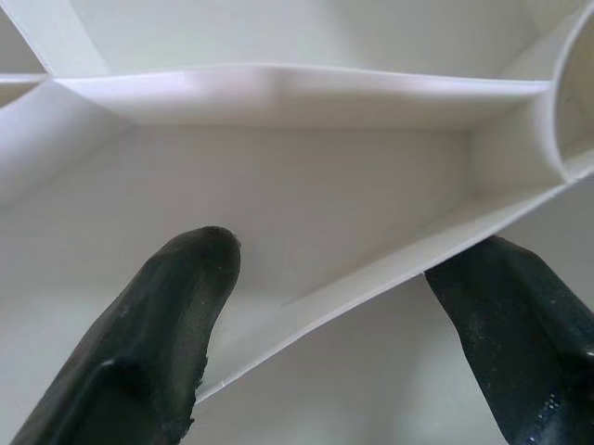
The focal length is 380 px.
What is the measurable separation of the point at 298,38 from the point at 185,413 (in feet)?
0.348

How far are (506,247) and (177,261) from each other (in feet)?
0.214

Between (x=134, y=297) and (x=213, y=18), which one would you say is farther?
(x=213, y=18)

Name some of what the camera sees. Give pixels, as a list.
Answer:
- inner rib (371,279)

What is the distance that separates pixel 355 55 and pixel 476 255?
71mm

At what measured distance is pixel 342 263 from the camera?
0.101m

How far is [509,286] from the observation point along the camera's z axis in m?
0.068

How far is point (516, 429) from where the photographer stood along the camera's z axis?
0.065 meters

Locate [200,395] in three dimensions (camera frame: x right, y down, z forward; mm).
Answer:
(-21, 38, 79)

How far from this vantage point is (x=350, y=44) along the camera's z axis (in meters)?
0.114

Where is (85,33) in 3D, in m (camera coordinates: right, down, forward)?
(-0.065, -0.056, 0.112)

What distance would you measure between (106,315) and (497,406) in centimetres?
7.4

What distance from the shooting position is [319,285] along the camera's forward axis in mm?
100

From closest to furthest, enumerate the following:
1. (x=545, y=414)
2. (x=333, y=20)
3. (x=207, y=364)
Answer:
(x=545, y=414) → (x=207, y=364) → (x=333, y=20)

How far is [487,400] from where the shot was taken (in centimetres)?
7.2

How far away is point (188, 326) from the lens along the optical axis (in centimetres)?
7.0

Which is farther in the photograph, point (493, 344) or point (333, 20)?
point (333, 20)

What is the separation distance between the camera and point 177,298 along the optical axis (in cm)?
6.8
